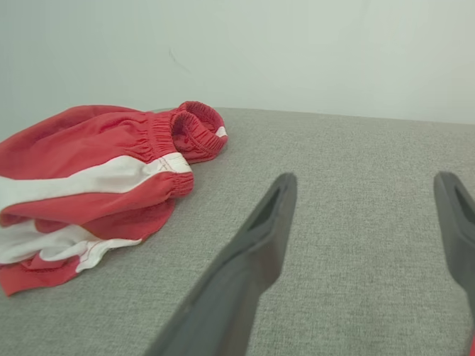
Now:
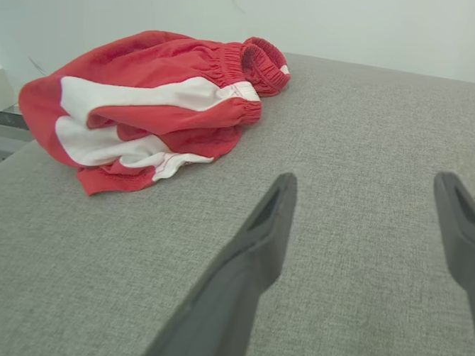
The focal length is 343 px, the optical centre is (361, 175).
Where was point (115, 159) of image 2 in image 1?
[35, 254]
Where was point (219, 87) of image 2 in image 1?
[146, 163]
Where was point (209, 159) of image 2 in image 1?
[137, 241]
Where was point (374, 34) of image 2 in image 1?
[318, 80]
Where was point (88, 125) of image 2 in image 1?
[2, 224]
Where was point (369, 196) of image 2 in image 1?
[306, 262]
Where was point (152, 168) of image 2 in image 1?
[76, 258]
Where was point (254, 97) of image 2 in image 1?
[185, 168]
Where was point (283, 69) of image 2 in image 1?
[219, 131]
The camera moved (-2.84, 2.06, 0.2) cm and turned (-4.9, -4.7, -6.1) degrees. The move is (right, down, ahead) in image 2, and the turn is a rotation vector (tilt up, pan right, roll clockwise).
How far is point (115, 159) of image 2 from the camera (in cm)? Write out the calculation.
Same point in image 1: (35, 254)
Lens distortion: too large to triangulate
Estimated depth ≈ 22.5 cm
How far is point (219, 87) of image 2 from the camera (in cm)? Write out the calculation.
Same point in image 1: (146, 163)
Lens distortion: small
With the camera's turn undone = (146, 163) rotated by (4.9, 4.7, 6.1) degrees = (185, 114)
Shift in x = 185 - 219 = -34 px
Pixels from centre = 185 - 361 = -176 px
Depth = (focal length · move right - pixels from centre · move ahead) / shift = (343 · (-2.84) - (-176) · 0.2) / (-34) = (-974.12 - (-35.2)) / (-34) = -938.92 / (-34) = 27.6 cm
